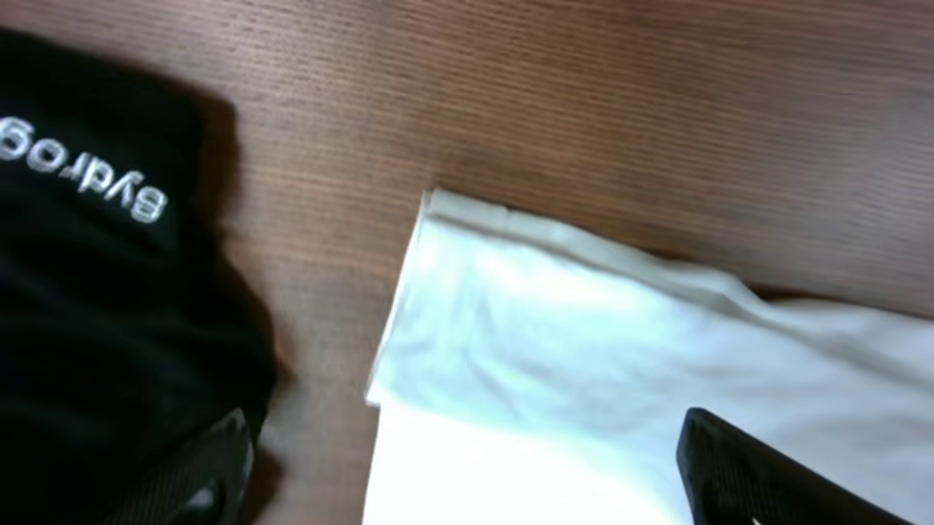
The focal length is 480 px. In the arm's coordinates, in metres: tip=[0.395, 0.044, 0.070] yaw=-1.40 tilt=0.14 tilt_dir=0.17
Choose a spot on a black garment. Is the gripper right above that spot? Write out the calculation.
Black garment: pixel (134, 352)
Spot straight below the gripper: (465, 290)
Gap right in the picture: about -0.106 m
Gap up in the picture: about -0.012 m
Picture right, in the arm's axes = (cos(yaw), sin(yaw)) = (cos(-1.40), sin(-1.40)) = (0.170, -0.985)
Picture up, in the arm's axes = (-sin(yaw), cos(yaw)) = (0.985, 0.170)
Move = gap right * picture right + gap up * picture up = -0.106 * (0.170, -0.985) + (-0.012) * (0.985, 0.170) = (-0.030, 0.102) m
New position = tip + move = (0.395, 0.044) + (-0.030, 0.102) = (0.365, 0.146) m
Length of the move = sqrt((-0.030)^2 + 0.102^2) = 0.106 m
Lined up (within 0.02 m)? 0.106 >= 0.02, so no
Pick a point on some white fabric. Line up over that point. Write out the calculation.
White fabric: pixel (562, 337)
Spot straight below the gripper: (465, 290)
Gap right in the picture: about 0.035 m
Gap up in the picture: about -0.018 m
Picture right, in the arm's axes = (cos(yaw), sin(yaw)) = (cos(-1.40), sin(-1.40)) = (0.170, -0.985)
Picture up, in the arm's axes = (-sin(yaw), cos(yaw)) = (0.985, 0.170)
Move = gap right * picture right + gap up * picture up = 0.035 * (0.170, -0.985) + (-0.018) * (0.985, 0.170) = (-0.012, -0.038) m
New position = tip + move = (0.395, 0.044) + (-0.012, -0.038) = (0.383, 0.006) m
Length of the move = sqrt((-0.012)^2 + (-0.038)^2) = 0.040 m
Lined up to begin with (within 0.02 m)? 0.040 >= 0.02, so no
